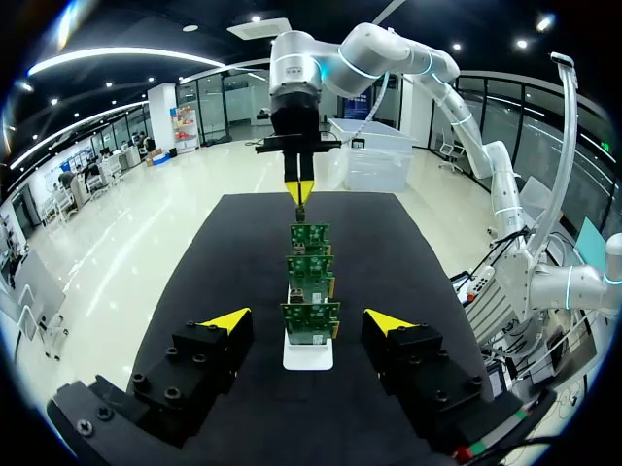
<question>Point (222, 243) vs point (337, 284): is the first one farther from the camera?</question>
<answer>Yes</answer>
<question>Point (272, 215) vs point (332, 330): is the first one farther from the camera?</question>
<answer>Yes</answer>
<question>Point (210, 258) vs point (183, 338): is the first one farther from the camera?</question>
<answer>Yes</answer>
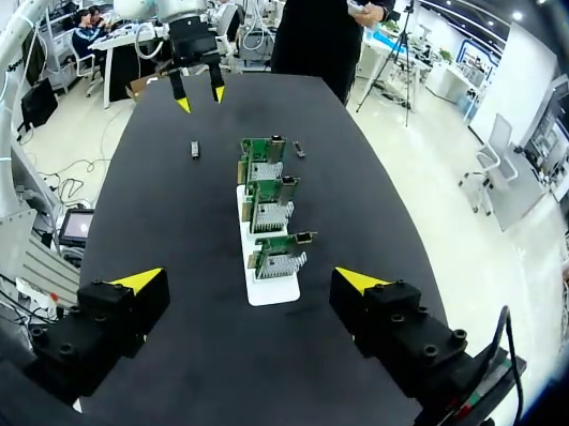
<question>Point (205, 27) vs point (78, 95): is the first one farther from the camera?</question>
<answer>No</answer>
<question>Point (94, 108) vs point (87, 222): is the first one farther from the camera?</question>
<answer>Yes</answer>
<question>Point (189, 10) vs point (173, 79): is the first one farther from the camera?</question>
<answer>No</answer>
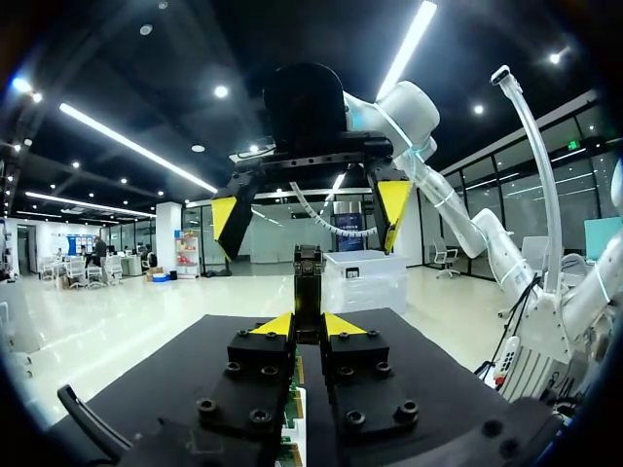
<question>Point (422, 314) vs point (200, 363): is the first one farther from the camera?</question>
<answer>Yes</answer>
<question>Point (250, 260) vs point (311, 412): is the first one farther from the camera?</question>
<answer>Yes</answer>
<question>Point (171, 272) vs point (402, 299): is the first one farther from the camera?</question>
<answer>Yes</answer>
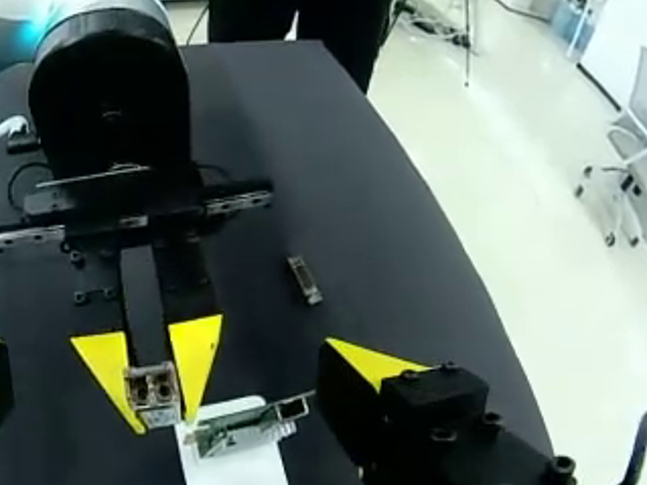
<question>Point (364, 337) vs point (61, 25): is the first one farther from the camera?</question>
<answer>Yes</answer>
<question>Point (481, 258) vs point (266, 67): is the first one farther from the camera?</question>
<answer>Yes</answer>
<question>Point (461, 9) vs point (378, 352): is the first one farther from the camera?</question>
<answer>Yes</answer>
